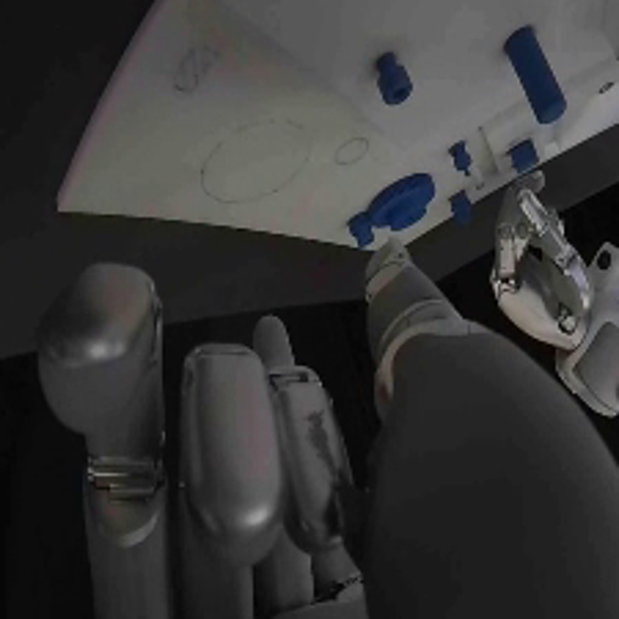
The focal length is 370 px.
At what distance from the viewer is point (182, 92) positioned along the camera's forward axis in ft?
0.45

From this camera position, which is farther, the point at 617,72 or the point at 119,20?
the point at 617,72

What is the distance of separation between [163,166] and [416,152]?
0.17m

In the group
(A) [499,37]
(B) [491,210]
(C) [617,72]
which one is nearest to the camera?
(A) [499,37]

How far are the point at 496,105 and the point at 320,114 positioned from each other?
0.436ft

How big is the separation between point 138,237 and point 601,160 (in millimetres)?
571

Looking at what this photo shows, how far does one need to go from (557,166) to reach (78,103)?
1.556 ft

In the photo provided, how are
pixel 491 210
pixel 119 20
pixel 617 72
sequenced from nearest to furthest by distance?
pixel 119 20, pixel 617 72, pixel 491 210

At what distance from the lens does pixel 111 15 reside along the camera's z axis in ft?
0.34

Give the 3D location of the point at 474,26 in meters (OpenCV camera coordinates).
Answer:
(0.065, -0.100, 0.134)

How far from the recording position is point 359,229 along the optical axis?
1.030 ft

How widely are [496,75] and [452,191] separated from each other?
0.608 feet

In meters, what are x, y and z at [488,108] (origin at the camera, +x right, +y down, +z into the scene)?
(0.118, -0.116, 0.226)

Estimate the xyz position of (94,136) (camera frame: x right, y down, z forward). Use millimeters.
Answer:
(-86, -57, 133)

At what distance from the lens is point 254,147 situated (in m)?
0.19

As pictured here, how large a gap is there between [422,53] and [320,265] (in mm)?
271

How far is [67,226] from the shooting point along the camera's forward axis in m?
0.17

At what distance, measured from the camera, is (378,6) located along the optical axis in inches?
4.56

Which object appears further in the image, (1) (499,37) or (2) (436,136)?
(2) (436,136)

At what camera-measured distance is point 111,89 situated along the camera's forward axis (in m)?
0.12

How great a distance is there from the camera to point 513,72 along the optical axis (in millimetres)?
168

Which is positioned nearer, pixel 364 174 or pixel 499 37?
pixel 499 37

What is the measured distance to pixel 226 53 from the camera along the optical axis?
0.13 metres
